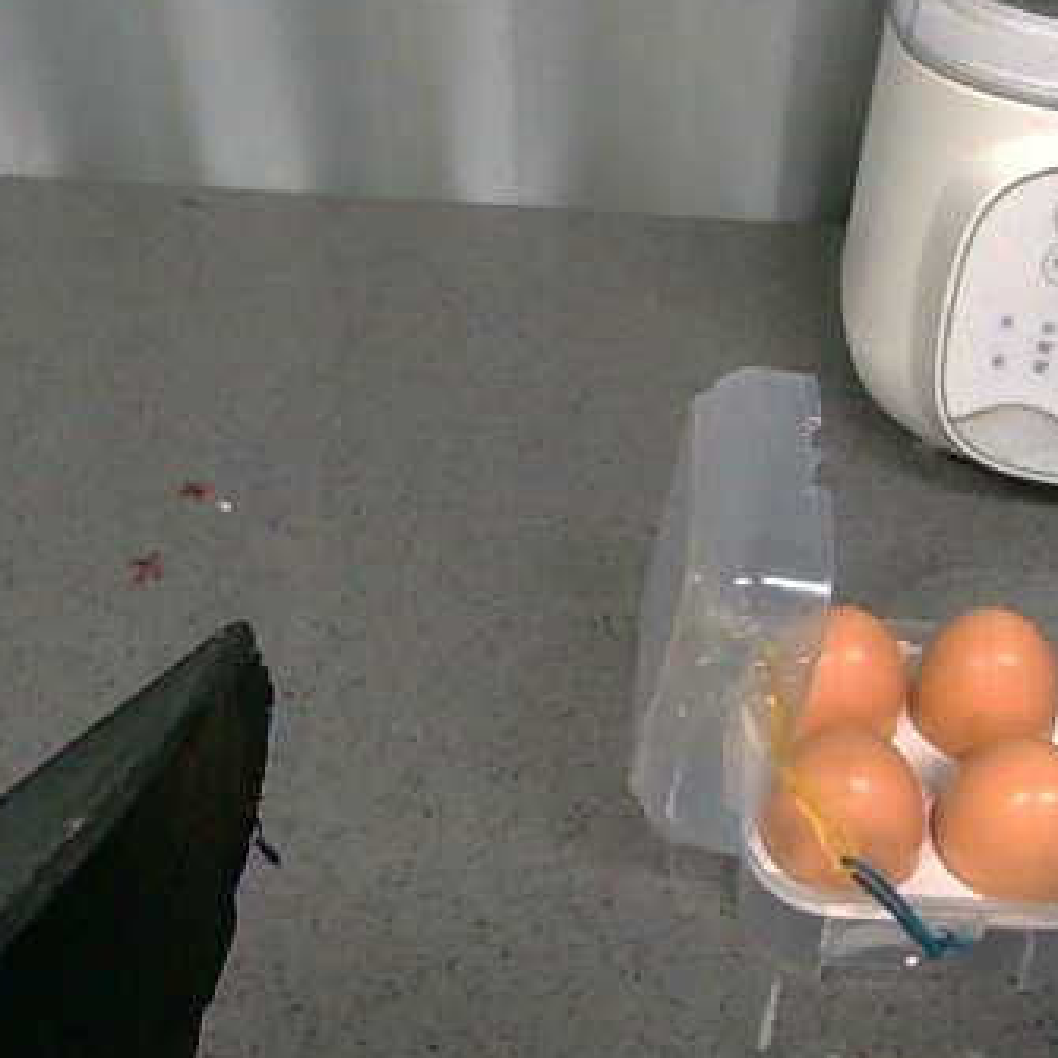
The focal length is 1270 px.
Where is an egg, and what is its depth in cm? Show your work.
Position in the image: (1018, 829)
Opposite edges: (1016, 740), (1016, 898)
Apparent span = 898 - 740 = 158 px
Actual span ≈ 3.9 cm
Depth = focal length * actual span / apparent span = 1270 * 3.9 / 158 = 31.3 cm
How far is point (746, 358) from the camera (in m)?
0.60
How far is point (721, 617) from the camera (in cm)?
27.1
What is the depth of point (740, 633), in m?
0.27
